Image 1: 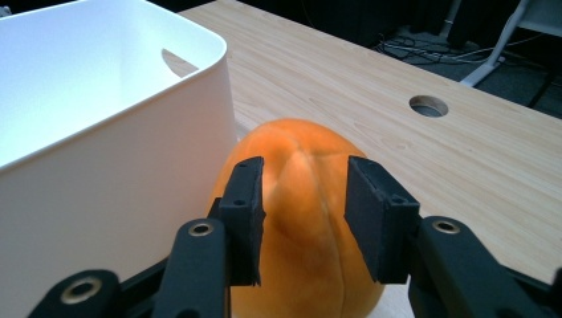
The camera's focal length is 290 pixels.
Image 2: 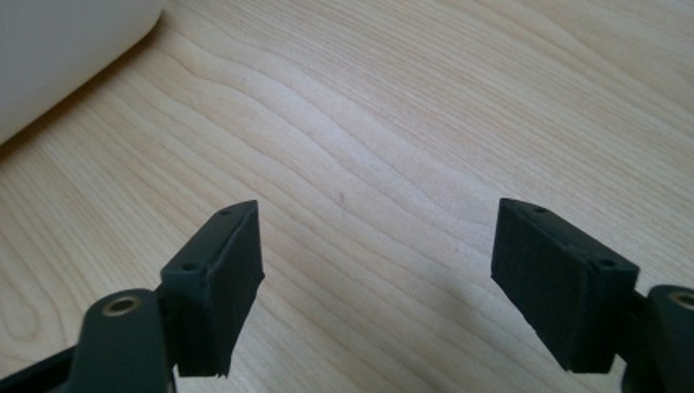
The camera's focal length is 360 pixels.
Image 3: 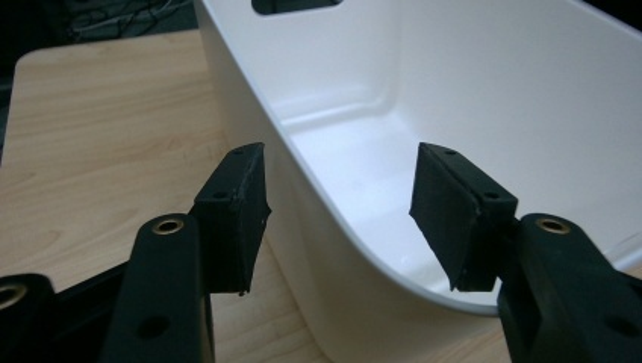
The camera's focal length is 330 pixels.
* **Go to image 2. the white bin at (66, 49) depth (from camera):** 14.3 centimetres
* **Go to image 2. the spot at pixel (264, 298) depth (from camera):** 12.5 centimetres
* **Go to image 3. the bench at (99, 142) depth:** 27.5 centimetres
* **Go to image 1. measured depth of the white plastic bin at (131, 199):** 16.5 centimetres
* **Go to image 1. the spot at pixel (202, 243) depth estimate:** 6.4 centimetres
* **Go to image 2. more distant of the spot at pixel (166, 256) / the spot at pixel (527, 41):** The spot at pixel (527, 41)
